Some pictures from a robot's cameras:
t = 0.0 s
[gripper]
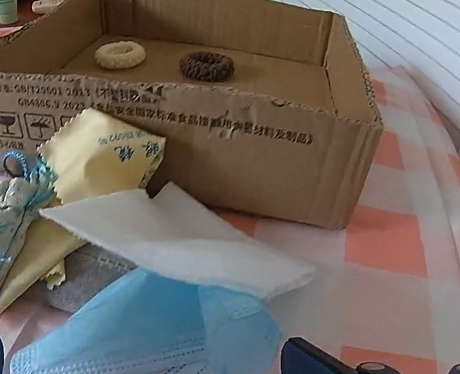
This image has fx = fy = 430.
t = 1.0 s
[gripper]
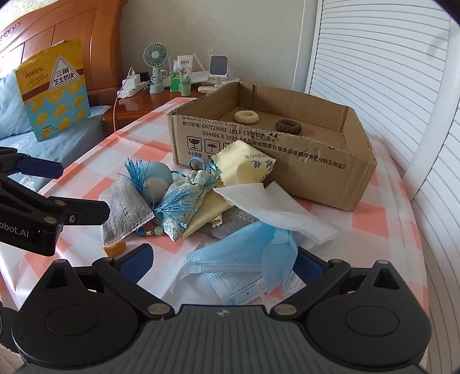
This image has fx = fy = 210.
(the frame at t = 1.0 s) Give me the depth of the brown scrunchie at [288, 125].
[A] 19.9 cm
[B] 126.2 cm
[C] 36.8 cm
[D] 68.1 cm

C

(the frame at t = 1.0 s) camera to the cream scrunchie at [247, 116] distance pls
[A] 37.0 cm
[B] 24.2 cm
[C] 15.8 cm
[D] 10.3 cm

A

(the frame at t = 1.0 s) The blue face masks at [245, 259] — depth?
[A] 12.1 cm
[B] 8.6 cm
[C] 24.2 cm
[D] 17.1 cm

D

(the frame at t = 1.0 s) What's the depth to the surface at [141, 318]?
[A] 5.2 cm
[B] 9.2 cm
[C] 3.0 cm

A

